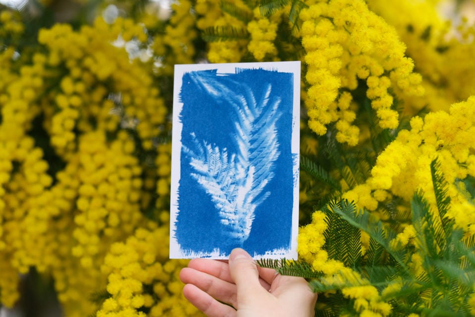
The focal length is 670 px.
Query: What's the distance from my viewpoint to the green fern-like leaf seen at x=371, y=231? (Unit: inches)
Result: Approx. 18.7 in.
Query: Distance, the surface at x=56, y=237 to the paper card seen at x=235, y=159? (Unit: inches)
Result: Approx. 8.9 in.
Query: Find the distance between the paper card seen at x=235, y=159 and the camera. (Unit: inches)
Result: Approx. 22.0 in.
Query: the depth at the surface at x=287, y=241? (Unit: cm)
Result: Approx. 54.2 cm.
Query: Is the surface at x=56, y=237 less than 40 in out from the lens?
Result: Yes.
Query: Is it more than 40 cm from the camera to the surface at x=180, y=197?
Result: Yes.
